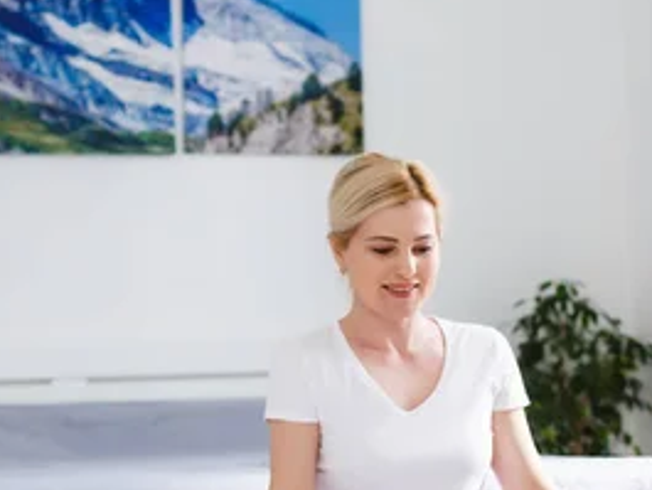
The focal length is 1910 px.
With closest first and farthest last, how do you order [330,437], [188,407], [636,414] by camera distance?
[330,437] → [188,407] → [636,414]

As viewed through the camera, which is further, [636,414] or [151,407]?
[636,414]

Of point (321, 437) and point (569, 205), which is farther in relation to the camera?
point (569, 205)

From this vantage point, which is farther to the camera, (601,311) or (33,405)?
(601,311)

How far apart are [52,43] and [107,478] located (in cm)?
222

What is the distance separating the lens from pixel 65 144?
5720 millimetres

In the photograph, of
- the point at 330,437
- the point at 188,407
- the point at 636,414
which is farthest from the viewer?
the point at 636,414

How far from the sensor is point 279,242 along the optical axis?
5.94 meters

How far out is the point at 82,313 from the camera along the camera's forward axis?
572 cm

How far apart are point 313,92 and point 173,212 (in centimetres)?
59

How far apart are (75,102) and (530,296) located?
162 centimetres

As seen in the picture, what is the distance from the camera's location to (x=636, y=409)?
20.6 ft

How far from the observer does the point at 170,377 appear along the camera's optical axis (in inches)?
226

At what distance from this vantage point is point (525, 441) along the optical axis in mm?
2842

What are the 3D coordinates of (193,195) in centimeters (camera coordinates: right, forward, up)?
(-41, 586, 15)

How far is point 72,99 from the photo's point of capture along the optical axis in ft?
18.8

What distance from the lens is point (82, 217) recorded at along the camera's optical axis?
226 inches

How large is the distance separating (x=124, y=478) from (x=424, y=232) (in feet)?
4.36

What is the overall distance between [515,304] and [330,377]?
3.50 meters

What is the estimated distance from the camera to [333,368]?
9.00 feet

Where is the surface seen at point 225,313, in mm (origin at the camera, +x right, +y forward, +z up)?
(-311, 5874, -212)

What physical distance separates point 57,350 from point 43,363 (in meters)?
0.06

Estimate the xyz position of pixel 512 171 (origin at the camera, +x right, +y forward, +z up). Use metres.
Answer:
(0.61, 6.24, 0.24)
